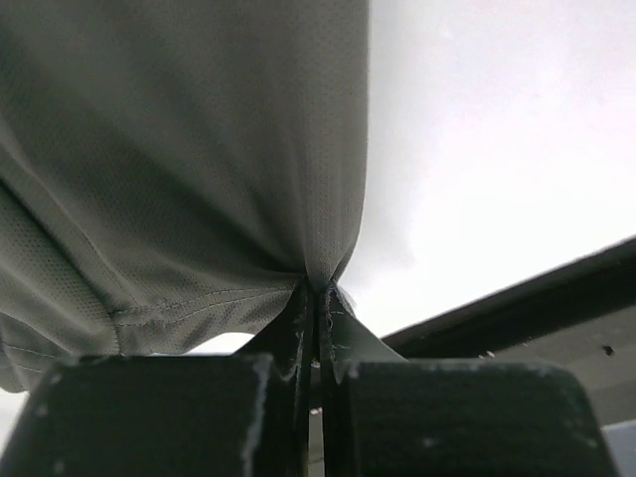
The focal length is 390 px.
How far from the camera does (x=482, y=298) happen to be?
0.545 ft

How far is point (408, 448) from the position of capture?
3.0 centimetres

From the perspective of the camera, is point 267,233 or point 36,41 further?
point 267,233

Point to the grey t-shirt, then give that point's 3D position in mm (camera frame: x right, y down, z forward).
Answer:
[179,149], at (-43, -28, 118)

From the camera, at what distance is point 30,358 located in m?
0.178

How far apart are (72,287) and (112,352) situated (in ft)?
0.143

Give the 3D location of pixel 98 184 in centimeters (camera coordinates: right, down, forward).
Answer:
(-7.1, -1.8, 12.3)

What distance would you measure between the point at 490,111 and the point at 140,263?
0.416ft

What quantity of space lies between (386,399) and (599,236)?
14.6 cm

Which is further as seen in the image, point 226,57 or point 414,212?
point 414,212

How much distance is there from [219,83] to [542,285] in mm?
146

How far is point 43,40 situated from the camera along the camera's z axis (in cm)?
9.7

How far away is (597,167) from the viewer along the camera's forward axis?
0.397 feet

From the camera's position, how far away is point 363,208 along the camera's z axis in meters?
0.131

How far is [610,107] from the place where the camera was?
0.353 ft

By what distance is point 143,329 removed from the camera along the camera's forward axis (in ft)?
0.552

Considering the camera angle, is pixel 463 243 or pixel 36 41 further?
pixel 463 243

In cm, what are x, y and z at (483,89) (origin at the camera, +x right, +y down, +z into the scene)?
(4.4, -4.1, 10.4)
